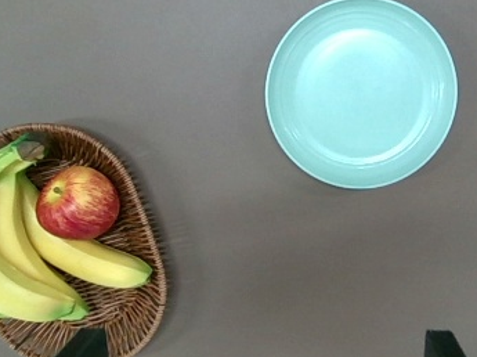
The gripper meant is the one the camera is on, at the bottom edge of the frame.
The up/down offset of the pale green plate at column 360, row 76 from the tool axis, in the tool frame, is 9.2cm up.
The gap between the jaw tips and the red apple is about 41.3cm.
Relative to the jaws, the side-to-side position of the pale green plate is 7.1cm to the right.
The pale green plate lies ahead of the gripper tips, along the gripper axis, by 41.4cm.
